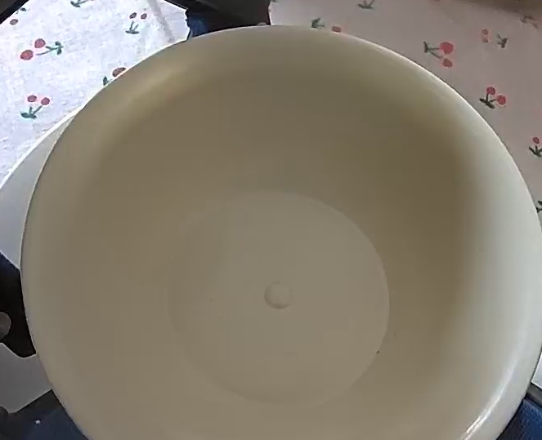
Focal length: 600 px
- How much farther than the point at (x=503, y=264) is the point at (x=124, y=66) from the camera?
- approximately 11.7 cm
- Which has the larger distance to the camera, the point at (x=311, y=86) or the point at (x=379, y=23)?
- the point at (x=379, y=23)
- Depth ordering question: the point at (x=338, y=131) in front of the point at (x=33, y=76) relative to the camera? True or false?
- true
- 7.2 cm: is the point at (x=88, y=132) farther than that from the camera? True or false?
- true
